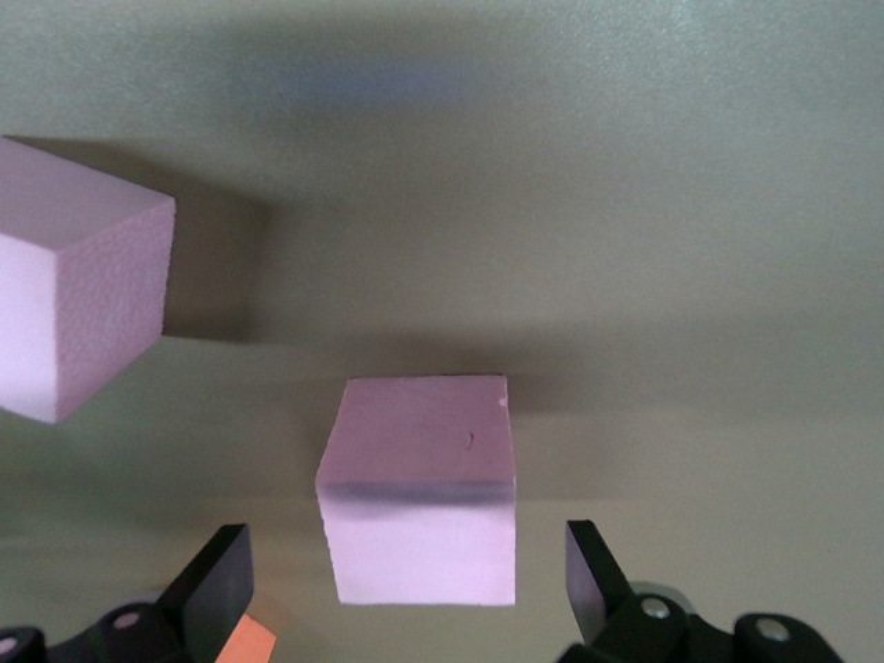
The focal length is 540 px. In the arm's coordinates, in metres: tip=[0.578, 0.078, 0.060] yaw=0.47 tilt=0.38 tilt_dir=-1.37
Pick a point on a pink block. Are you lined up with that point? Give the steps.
Pink block: at (84, 234)
Where the gripper would land: (411, 519)
Error right in the image ≈ -0.097 m
Error up in the image ≈ 0.084 m
Image right, in the arm's axes = (cos(yaw), sin(yaw)) = (cos(0.47), sin(0.47)) = (0.892, 0.453)
Image up, in the arm's axes = (-sin(yaw), cos(yaw)) = (-0.453, 0.892)
Move = error right × image right + error up × image up = -0.097 × (0.892, 0.453) + 0.084 × (-0.453, 0.892) = (-0.125, 0.031) m
Target = tip + move = (0.578, 0.078) + (-0.125, 0.031) = (0.453, 0.109) m
Length of the move = √((-0.125)² + 0.031²) = 0.129 m
Lined up (within 0.02 m)? 0.129 ≥ 0.02, so no
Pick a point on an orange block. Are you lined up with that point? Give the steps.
Orange block: at (243, 642)
Where the gripper would land: (411, 519)
Error right in the image ≈ -0.107 m
Error up in the image ≈ -0.155 m
Image right, in the arm's axes = (cos(yaw), sin(yaw)) = (cos(0.47), sin(0.47)) = (0.892, 0.453)
Image up, in the arm's axes = (-sin(yaw), cos(yaw)) = (-0.453, 0.892)
Move = error right × image right + error up × image up = -0.107 × (0.892, 0.453) + (-0.155) × (-0.453, 0.892) = (-0.025, -0.187) m
Target = tip + move = (0.578, 0.078) + (-0.025, -0.187) = (0.553, -0.109) m
Length of the move = √((-0.025)² + (-0.187)²) = 0.189 m
Lined up (within 0.02 m)? 0.189 ≥ 0.02, so no
